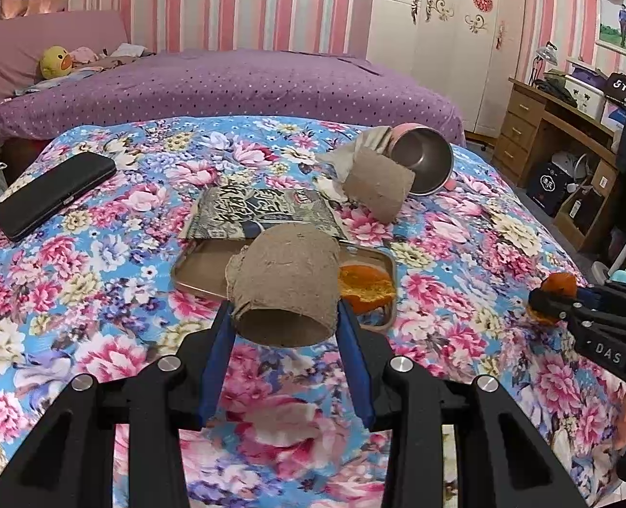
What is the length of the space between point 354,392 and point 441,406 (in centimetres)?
2.7

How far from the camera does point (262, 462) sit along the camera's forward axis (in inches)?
4.28

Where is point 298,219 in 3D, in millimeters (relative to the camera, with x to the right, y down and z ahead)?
(-11, -26, 227)

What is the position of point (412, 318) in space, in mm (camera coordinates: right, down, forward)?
(67, 43, 189)

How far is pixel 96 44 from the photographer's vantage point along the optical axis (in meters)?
1.427

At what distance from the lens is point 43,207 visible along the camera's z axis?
0.197 metres

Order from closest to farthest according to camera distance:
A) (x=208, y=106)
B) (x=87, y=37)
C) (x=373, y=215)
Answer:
(x=373, y=215) → (x=208, y=106) → (x=87, y=37)

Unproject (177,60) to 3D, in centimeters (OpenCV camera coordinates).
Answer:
(-77.3, -114.1, 135.4)

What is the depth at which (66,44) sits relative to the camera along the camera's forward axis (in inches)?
42.83

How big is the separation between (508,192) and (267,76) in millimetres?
853

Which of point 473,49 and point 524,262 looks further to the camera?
point 473,49

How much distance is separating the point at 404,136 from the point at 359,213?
0.353ft

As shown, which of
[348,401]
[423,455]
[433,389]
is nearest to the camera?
[423,455]

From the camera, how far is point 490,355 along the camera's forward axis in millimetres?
169

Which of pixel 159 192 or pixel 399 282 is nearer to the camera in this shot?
pixel 399 282

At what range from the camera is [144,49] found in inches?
74.79

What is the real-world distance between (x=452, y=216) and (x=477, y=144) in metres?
2.651

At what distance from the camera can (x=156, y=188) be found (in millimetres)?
261

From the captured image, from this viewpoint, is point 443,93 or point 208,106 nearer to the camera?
point 208,106

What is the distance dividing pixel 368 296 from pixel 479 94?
2.864 metres

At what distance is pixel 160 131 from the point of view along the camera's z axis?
1.162 feet

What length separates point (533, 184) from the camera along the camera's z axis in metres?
1.642

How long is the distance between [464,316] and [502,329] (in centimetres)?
3.4
